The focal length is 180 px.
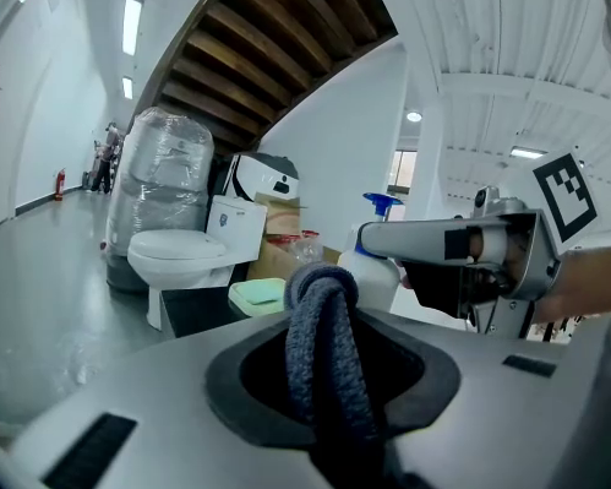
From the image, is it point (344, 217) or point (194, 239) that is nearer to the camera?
point (194, 239)

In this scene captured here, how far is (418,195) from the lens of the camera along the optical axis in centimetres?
171.3

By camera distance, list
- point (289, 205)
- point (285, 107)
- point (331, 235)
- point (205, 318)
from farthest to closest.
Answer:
point (285, 107), point (331, 235), point (289, 205), point (205, 318)

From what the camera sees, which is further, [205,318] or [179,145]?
[179,145]

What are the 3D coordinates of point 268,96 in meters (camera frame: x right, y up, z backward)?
(-0.411, 1.470, -1.508)

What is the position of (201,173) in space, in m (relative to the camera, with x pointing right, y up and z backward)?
(-0.673, 0.433, -1.057)

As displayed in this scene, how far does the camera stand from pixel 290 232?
1.273 m

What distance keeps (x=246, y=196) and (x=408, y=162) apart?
4.921m

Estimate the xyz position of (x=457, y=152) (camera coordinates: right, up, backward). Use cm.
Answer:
(284.2, 167.6, -251.6)

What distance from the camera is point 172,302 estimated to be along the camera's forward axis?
246 mm

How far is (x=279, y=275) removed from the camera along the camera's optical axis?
102.7 centimetres

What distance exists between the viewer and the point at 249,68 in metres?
1.188

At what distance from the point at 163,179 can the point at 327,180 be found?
3.776ft

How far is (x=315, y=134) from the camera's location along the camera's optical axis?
5.030 feet

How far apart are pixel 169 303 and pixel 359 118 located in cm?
163.6

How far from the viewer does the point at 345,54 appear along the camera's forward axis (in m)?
1.131

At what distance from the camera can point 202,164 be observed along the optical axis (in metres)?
1.043

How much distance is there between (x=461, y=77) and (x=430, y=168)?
3.576ft

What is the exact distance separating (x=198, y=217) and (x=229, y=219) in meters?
0.318

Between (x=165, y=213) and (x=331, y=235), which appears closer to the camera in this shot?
(x=165, y=213)

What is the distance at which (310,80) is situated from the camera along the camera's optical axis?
140.9 centimetres

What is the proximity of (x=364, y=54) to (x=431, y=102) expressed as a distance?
39.72 inches

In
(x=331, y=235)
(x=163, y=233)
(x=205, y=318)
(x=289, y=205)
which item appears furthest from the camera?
(x=331, y=235)
